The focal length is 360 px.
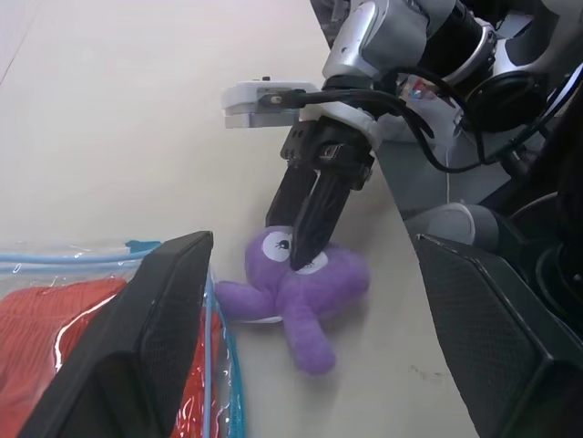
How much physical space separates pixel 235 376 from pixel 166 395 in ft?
0.55

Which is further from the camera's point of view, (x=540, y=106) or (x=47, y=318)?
(x=540, y=106)

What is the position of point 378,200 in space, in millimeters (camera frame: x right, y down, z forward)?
(80, -19, 329)

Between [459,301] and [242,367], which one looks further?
[242,367]

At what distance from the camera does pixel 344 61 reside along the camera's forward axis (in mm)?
246

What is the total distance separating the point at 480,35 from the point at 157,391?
35.5 cm

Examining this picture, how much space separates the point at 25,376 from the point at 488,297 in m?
0.23

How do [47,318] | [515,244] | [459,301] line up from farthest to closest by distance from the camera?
[515,244] → [47,318] → [459,301]

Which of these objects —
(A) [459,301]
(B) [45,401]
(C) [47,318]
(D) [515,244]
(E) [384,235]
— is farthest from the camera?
(D) [515,244]

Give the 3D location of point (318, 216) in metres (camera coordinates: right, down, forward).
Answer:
(0.018, -0.003, 0.240)

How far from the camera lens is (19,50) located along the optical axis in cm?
45.7

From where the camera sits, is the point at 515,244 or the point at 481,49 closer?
the point at 481,49

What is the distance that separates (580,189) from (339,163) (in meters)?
0.22

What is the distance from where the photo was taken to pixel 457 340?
7.9cm

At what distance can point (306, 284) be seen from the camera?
0.24 meters

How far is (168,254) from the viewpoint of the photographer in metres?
0.08

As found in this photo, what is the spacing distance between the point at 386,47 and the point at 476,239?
0.974 feet

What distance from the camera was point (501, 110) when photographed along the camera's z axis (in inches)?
12.87

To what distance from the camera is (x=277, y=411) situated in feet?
0.72

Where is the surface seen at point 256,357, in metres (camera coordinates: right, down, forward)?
(-0.022, 0.089, 0.233)

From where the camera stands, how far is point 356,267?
246 mm

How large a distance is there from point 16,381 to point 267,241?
165mm

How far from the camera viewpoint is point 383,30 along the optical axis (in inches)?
9.56
